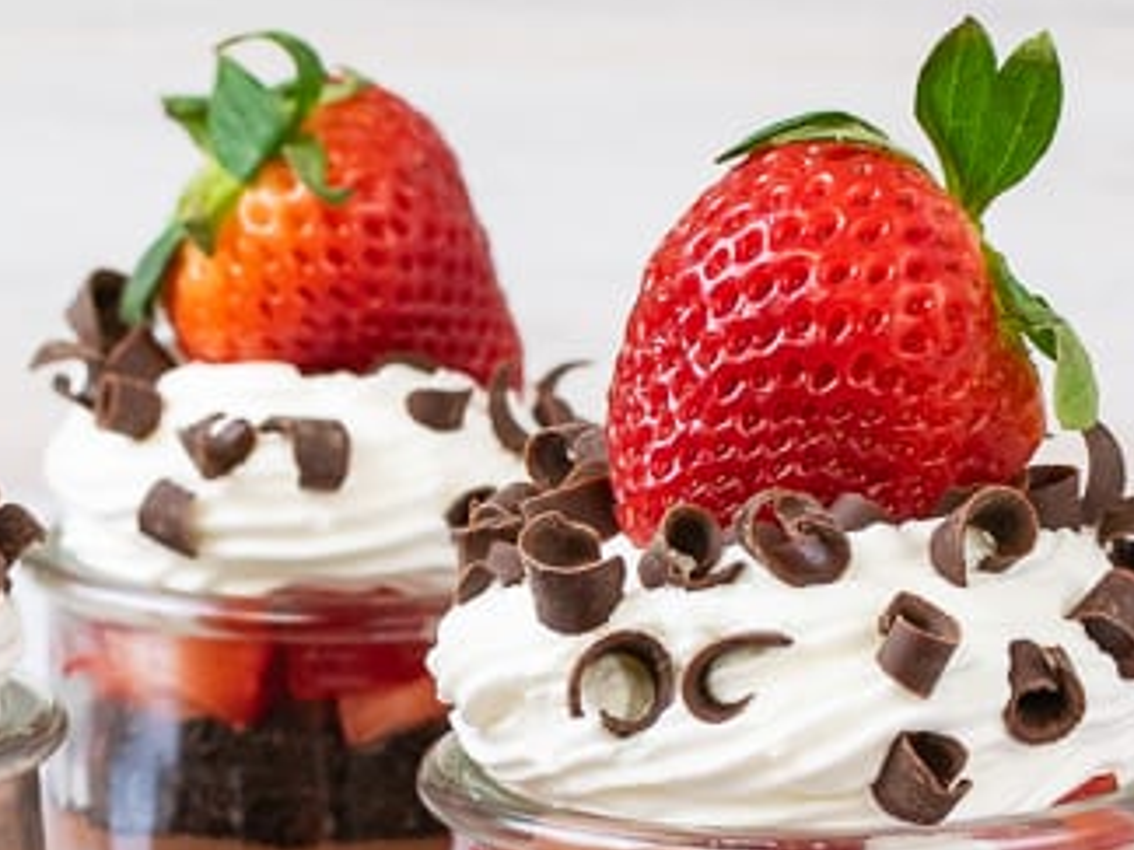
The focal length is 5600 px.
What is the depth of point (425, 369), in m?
0.67
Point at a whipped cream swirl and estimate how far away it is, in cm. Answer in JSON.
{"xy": [278, 480], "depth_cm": 65.6}
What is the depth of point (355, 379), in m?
0.67
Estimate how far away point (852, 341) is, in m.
0.56
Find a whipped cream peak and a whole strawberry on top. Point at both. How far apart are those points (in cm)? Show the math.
Whipped cream peak: pixel (806, 648), depth ≈ 54.4 cm
Whole strawberry on top: pixel (848, 313), depth ≈ 55.4 cm
Difference in the image plane ≈ 3.4 cm
Depth difference = 55.4 − 54.4 = 1.0 cm
Straight-line distance = √(difference in the image plane² + depth difference²) = √(3.4² + 1.0²) = 3.5 cm
